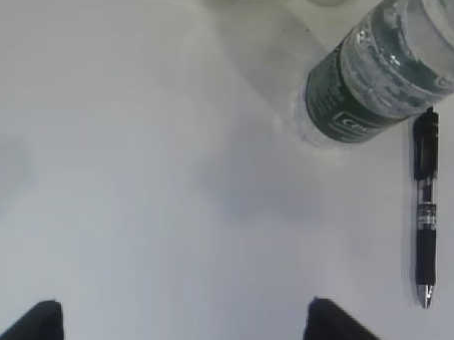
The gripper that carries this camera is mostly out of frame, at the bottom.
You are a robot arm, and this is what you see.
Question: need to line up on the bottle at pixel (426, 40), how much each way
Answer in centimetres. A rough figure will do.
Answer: The move is 11 centimetres to the right and 6 centimetres up.

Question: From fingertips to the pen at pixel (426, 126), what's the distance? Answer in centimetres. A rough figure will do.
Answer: Around 30 centimetres, I'd say.

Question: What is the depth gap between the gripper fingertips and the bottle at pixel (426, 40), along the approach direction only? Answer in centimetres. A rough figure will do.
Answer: 13 centimetres more.

